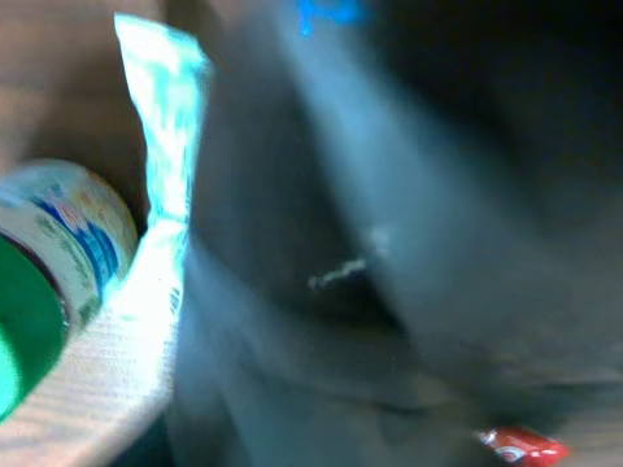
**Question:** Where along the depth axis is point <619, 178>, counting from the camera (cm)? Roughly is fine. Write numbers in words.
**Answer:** sixteen centimetres

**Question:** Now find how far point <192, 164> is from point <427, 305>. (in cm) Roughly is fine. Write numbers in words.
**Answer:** twelve centimetres

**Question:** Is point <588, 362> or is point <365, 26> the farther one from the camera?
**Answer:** point <588, 362>

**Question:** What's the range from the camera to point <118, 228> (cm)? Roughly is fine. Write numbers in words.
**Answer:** seventeen centimetres

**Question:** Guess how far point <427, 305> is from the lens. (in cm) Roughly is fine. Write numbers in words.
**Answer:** nineteen centimetres

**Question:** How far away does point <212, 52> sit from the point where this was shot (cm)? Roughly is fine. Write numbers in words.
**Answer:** fifteen centimetres

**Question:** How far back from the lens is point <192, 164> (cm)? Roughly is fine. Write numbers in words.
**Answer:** fifteen centimetres

